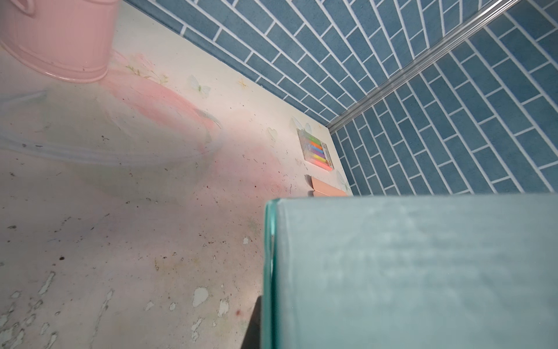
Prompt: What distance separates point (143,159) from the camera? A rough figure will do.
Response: Approx. 0.26 m.

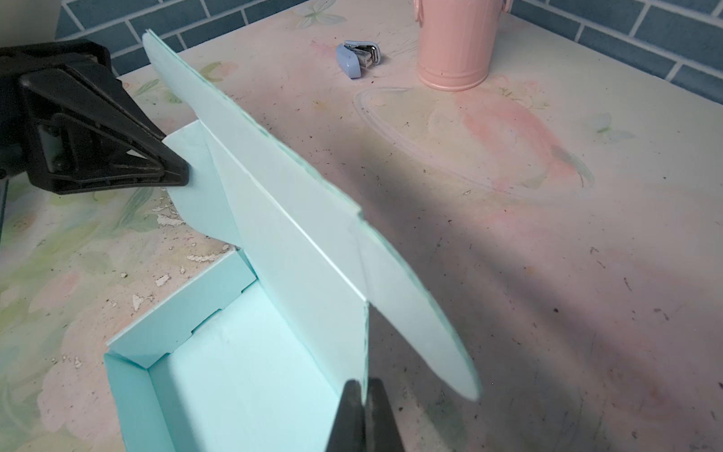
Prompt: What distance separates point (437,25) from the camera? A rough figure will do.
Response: Approx. 0.33 m.

